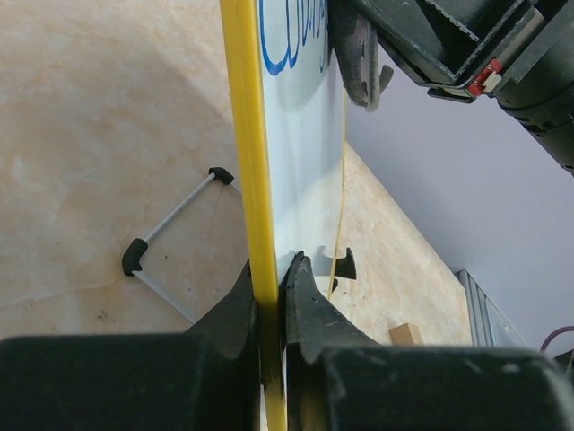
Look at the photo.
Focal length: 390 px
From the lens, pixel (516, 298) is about 81.9 cm away.
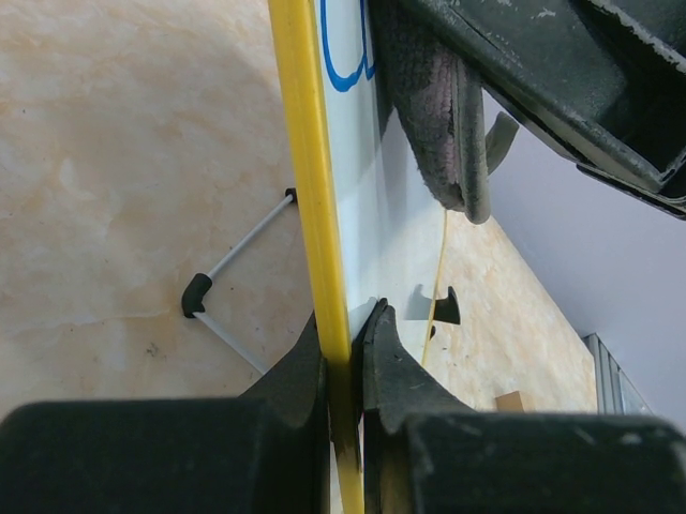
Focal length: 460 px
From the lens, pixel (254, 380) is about 8.7 cm away.
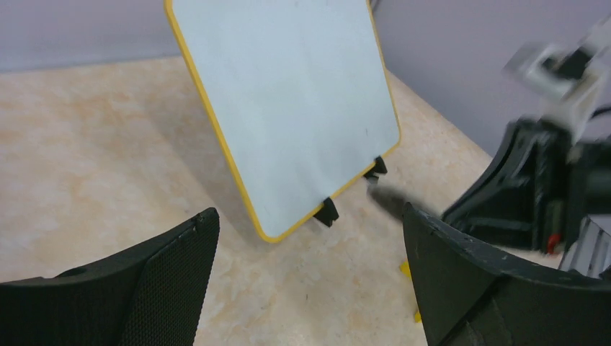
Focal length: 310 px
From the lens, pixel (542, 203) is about 23.9 cm away.
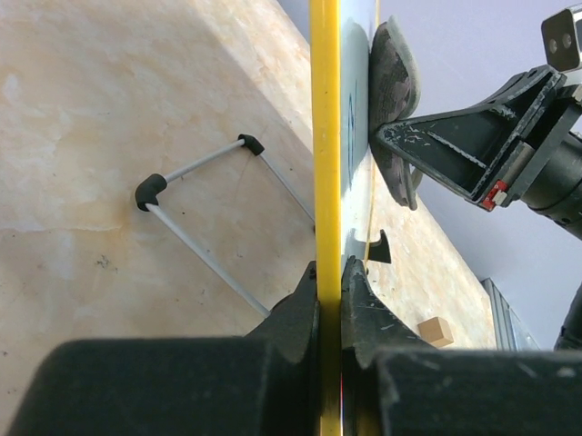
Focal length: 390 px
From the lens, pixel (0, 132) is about 19.9 cm away.
